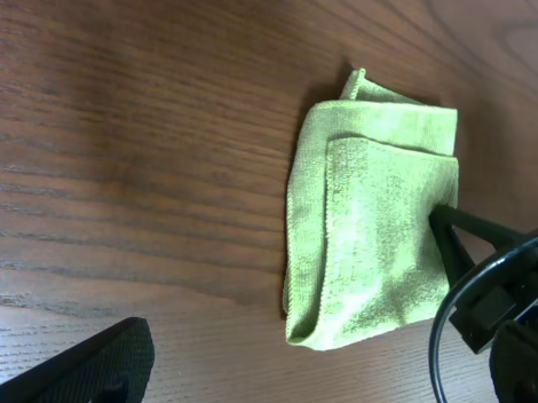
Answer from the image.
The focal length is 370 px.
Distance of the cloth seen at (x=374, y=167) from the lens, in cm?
That's 26.2 centimetres.
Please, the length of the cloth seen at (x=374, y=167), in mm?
Roughly 185 millimetres.
